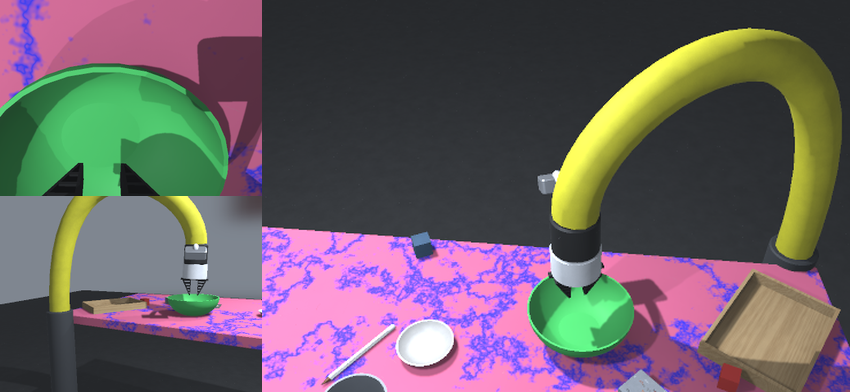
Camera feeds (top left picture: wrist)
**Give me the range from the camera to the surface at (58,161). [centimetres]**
22.7 centimetres.

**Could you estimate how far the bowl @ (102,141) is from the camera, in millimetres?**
It's roughly 226 millimetres from the lens.

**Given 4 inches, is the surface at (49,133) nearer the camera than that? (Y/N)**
N

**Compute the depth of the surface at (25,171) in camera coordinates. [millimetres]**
I'd say 209 millimetres.

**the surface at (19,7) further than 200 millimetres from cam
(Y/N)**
N

